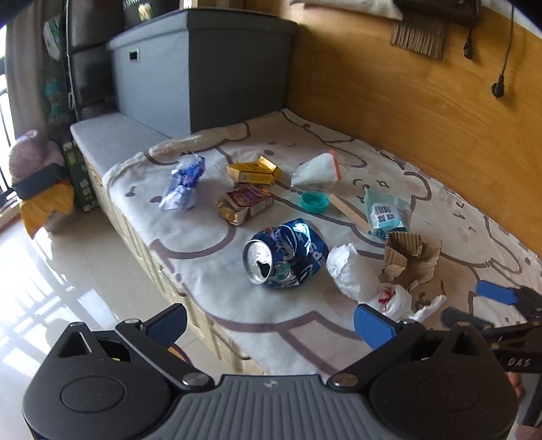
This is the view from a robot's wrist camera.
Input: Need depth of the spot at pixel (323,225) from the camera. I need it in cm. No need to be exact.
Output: ~41 centimeters
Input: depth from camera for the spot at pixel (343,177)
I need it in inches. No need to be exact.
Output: ~21 inches
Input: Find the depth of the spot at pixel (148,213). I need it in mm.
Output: ~386 millimeters
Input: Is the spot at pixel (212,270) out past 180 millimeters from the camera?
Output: Yes
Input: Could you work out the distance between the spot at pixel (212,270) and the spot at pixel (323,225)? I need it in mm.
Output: ~195 millimeters
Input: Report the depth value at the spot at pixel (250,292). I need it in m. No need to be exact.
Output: ~0.30 meters
